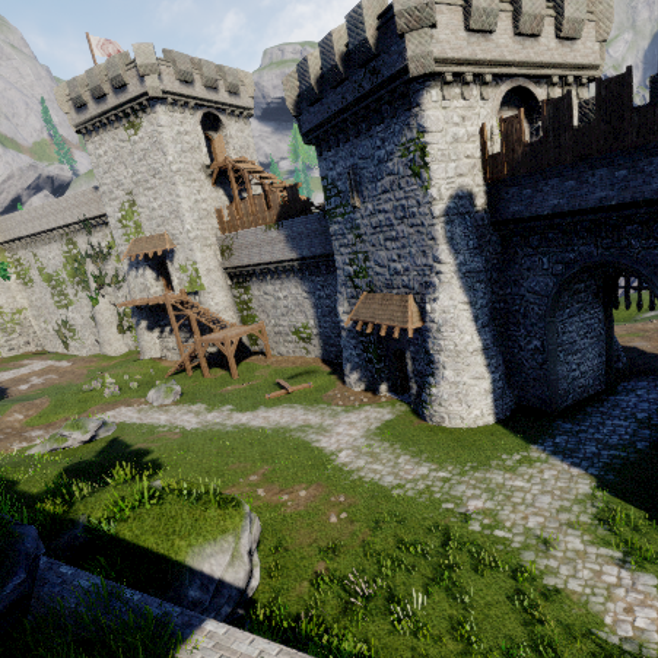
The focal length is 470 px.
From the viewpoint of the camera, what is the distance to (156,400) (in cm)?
3269

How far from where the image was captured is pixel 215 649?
472cm

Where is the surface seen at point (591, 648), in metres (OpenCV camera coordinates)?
(5.39, 6.56, 8.52)

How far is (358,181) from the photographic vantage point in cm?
2354

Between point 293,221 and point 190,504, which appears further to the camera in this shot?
point 293,221

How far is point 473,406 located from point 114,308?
4358 cm

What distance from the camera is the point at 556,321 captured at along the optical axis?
748 inches

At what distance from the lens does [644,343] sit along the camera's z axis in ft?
86.7

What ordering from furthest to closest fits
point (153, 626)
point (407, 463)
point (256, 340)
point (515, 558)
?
point (256, 340), point (407, 463), point (515, 558), point (153, 626)

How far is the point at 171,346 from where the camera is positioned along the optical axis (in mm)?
43636

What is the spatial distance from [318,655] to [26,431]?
98.0 feet

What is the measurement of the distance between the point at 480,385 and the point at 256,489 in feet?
33.9

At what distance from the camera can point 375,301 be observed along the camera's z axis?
78.8ft

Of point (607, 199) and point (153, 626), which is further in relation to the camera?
point (607, 199)

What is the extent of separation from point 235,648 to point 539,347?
18.2 m

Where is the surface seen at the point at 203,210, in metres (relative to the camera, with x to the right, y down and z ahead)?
(-9.84, -9.23, 39.80)

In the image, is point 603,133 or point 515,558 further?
point 603,133

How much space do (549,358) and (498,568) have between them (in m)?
10.4

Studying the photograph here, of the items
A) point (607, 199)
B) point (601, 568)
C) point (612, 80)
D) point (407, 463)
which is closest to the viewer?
point (601, 568)

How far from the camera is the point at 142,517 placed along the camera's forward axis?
1060 centimetres

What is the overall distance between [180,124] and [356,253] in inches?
850

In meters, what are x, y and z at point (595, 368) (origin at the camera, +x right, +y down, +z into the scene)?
(12.46, 1.86, 20.57)

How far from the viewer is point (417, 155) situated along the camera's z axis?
19.1m
